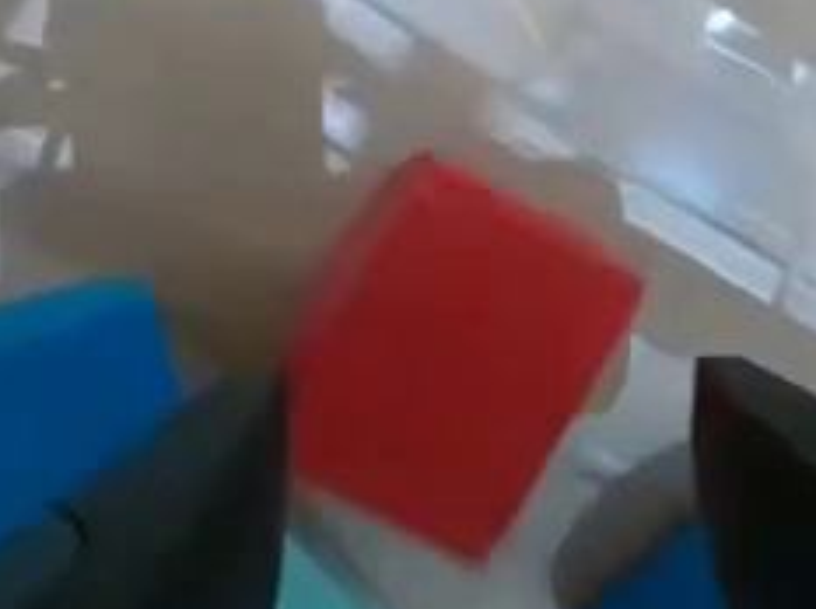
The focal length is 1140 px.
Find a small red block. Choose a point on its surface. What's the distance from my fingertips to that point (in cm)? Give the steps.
Where the fingertips would meet: at (502, 400), depth: about 10.9 cm
Small red block: at (467, 313), depth: about 12.1 cm
Ahead = object depth - fingertip depth = 12.1 - 10.9 = 1.2 cm
Right of the fingertips: about -0.3 cm
Down from the fingertips: about -0.7 cm
Distance = sqrt(ahead^2 + right^2 + down^2) = sqrt(1.2^2 + (-0.3)^2 + (-0.7)^2) = 1.4 cm
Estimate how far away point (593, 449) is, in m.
0.153
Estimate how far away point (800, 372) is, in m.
0.157
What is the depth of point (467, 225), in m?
0.120
